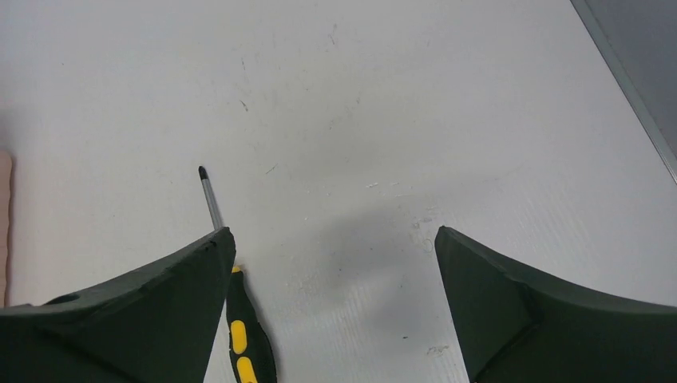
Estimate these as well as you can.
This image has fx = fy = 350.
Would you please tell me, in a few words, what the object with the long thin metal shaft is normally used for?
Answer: Turning screws
Find the distance between the screwdriver near 251,332 and the camera. (in m) Number only.
Answer: 0.258
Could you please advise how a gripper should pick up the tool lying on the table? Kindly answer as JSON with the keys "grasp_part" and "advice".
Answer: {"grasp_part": "handle", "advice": "Close the fingers across the thick handle, grip firmly so it doesn't twist, and keep the tip pointed away from people."}
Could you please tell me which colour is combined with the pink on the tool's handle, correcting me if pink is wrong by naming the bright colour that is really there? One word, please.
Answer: Yellow
